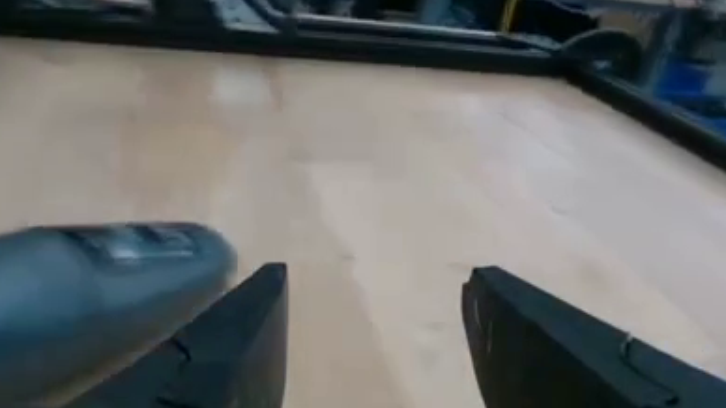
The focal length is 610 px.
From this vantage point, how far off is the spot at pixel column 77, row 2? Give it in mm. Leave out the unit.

477

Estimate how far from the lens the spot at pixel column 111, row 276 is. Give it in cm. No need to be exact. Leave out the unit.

17

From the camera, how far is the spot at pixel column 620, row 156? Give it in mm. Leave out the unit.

433

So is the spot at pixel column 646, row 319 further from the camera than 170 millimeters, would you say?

Yes

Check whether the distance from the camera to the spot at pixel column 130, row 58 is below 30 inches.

Yes

